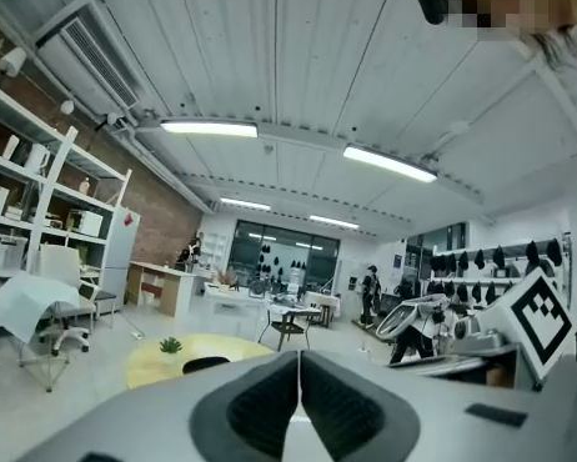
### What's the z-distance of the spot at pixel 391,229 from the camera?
That's 421.4 centimetres.

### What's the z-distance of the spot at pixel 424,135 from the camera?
That's 179.7 centimetres.

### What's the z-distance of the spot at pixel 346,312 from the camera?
That's 417.5 centimetres.

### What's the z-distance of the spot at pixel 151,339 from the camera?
That's 173.7 centimetres.

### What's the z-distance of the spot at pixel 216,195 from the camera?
That's 465.2 centimetres.

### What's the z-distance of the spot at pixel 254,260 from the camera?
That's 436.9 centimetres.

